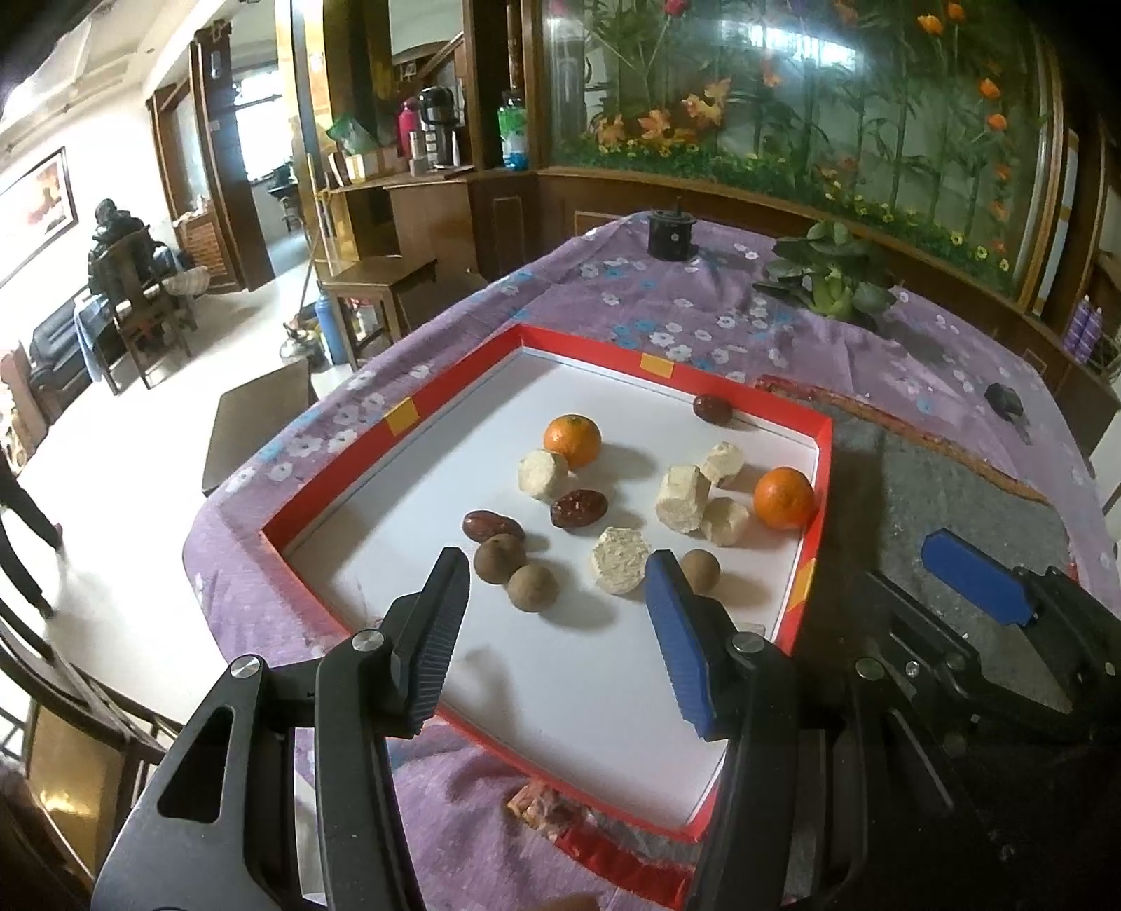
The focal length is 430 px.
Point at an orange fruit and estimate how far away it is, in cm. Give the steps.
Pixel: (574, 438)
Edges: (551, 422), (596, 455)
Size in pixels = √((596 - 551)² + (455 - 422)²) = 56 px
True size ≈ 3.2 cm
Distance = focal length × true size / size in pixels = 430 × 3.2 / 56 = 24.6 cm
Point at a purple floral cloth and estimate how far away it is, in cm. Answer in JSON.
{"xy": [636, 305], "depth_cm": 43.4}
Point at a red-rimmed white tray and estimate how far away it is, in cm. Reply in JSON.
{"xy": [566, 691], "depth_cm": 16.7}
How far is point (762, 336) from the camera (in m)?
0.390
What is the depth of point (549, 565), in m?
0.214
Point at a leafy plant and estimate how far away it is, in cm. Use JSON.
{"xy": [834, 273], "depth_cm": 38.8}
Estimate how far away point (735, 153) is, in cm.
103.3
